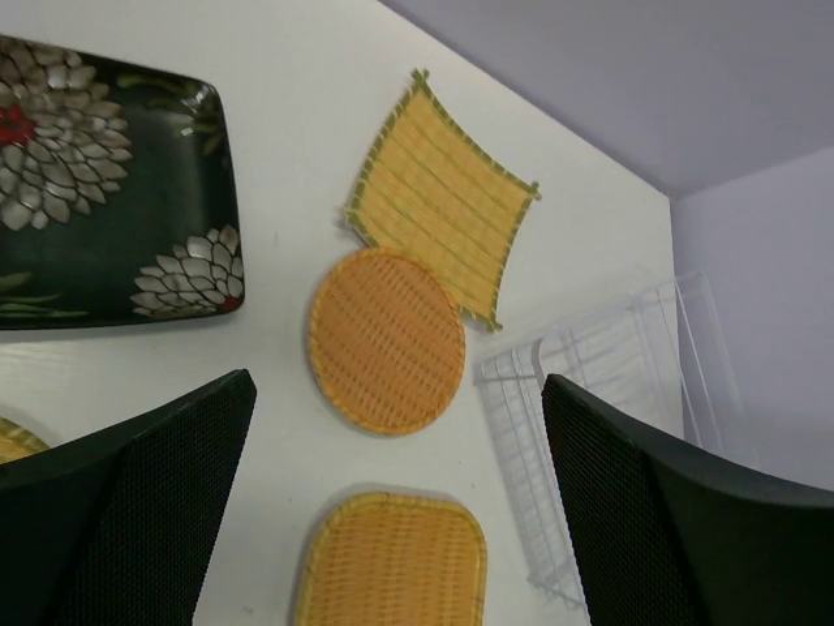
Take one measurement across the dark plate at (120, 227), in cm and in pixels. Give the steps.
Real size ≈ 19.2 cm
Edge pixels: (121, 63), (121, 322)
Apparent size = 322 - 63 = 259 px
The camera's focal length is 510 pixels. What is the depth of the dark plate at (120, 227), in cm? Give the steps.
Depth = focal length × real size / apparent size = 510 × 19.2 / 259 = 37.8 cm
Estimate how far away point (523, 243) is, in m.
0.657
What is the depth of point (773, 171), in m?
0.841
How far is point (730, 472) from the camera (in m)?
0.077
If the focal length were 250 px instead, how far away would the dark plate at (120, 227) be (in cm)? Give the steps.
Depth = focal length × real size / apparent size = 250 × 19.2 / 259 = 18.5 cm
